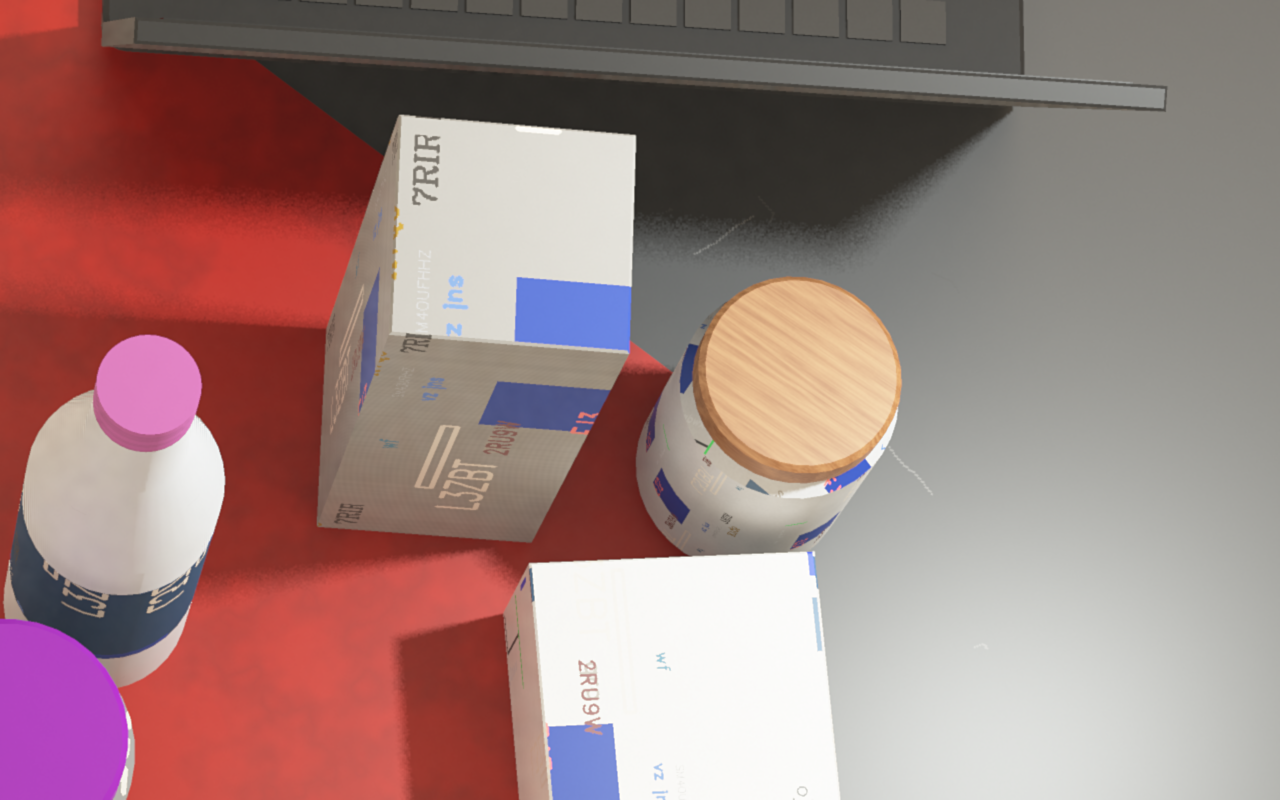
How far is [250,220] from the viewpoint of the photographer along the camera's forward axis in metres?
1.75

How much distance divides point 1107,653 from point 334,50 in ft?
1.20

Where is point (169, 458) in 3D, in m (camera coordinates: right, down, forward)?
(-0.137, 0.017, 1.512)

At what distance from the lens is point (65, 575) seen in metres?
1.58

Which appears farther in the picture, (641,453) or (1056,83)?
(641,453)

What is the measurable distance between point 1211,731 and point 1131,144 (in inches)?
8.34

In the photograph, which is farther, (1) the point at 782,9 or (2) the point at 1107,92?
(1) the point at 782,9

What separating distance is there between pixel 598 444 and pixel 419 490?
90 mm

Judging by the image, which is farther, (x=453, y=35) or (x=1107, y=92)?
(x=453, y=35)

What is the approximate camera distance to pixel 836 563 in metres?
1.75

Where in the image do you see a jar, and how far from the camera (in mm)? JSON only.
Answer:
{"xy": [769, 420], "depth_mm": 1642}

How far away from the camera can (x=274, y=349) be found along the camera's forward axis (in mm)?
1739

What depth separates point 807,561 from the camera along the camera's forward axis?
1.68 meters

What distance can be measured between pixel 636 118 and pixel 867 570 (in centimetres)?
17.7

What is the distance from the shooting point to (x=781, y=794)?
165.8 centimetres

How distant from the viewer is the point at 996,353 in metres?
1.78

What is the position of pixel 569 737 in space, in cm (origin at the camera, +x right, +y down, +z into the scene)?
(-2.2, 10.7, 165.2)

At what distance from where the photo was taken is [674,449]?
1.68 metres
